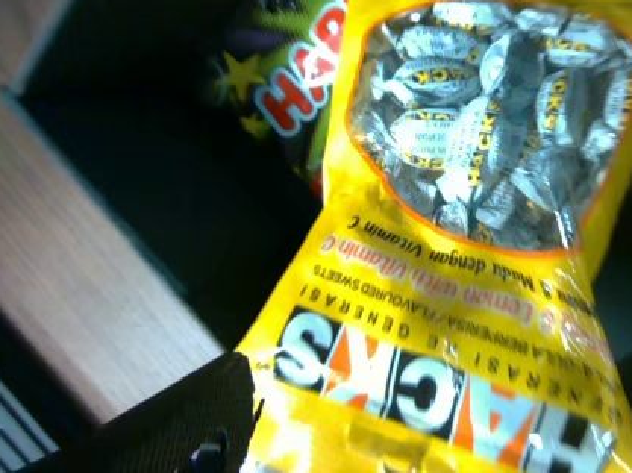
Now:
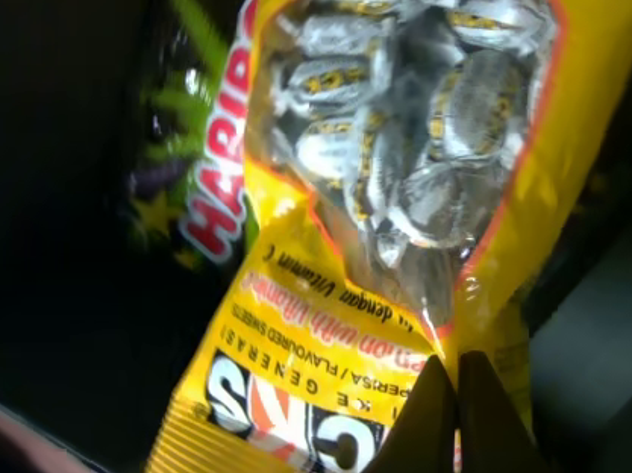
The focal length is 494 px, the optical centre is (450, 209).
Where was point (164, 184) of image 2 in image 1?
[260, 49]
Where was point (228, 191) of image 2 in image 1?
[315, 76]
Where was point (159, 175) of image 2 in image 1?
[260, 39]
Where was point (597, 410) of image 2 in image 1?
hidden
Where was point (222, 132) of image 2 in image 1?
[333, 21]
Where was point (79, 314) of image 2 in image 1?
[153, 134]
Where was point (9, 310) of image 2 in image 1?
[99, 105]
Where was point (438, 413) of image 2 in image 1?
on the gripper
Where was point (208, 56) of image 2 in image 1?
out of view
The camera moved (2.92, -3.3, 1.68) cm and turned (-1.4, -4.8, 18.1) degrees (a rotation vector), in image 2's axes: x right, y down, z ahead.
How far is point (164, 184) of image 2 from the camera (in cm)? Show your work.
Same point in image 1: (260, 49)
Lens distortion: small
Without the rotation = (260, 49) rotated by (1.4, 4.8, -18.1) degrees = (264, 100)
Disparity in x = 264 − 164 = 100 px
Pixels from centre = 264 − 450 = -186 px
Depth = (focal length × move right − pixels from centre × move ahead) ÷ disparity = (494 × 2.92 − (-186) × 1.68) ÷ 100 = (1442.48 − (-312.48)) ÷ 100 = 1754.96 ÷ 100 = 17.5 cm
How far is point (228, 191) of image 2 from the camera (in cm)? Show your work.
Same point in image 1: (315, 76)
Lens distortion: small
Without the rotation = (315, 76) rotated by (1.4, 4.8, -18.1) degrees = (322, 108)
Disparity in x = 322 − 228 = 94 px
Pixels from centre = 322 − 450 = -128 px
Depth = (focal length × move right − pixels from centre × move ahead) ÷ disparity = (494 × 2.92 − (-128) × 1.68) ÷ 94 = (1442.48 − (-215.04)) ÷ 94 = 1657.52 ÷ 94 = 17.6 cm
